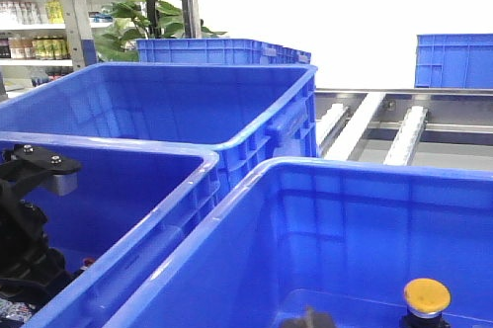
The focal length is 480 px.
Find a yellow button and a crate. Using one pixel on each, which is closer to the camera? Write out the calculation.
Yellow button: at (426, 294), depth ≈ 40.0 cm
Crate: at (476, 60), depth ≈ 114.9 cm
Depths: 40.0 < 114.9
Answer: yellow button
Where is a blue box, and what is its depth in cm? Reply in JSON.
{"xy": [165, 105], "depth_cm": 83.6}
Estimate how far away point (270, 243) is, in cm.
46.4
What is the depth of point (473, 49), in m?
1.14
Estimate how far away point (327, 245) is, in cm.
48.4
